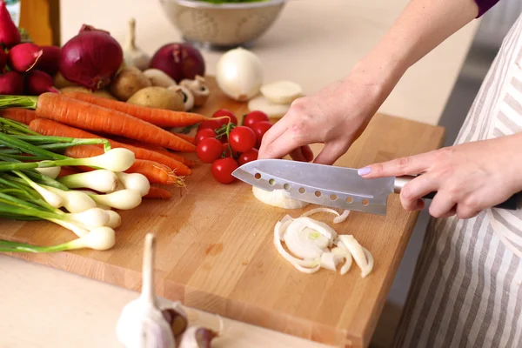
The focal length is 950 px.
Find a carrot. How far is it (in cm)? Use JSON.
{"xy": [81, 134], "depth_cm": 110.9}
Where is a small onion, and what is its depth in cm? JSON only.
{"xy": [90, 58], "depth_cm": 117.2}
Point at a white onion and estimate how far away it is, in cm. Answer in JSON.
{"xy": [277, 198], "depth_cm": 106.2}
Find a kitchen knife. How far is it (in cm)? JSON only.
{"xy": [329, 185], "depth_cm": 102.6}
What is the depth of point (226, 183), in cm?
111.6
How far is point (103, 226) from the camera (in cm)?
99.9
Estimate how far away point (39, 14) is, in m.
1.363
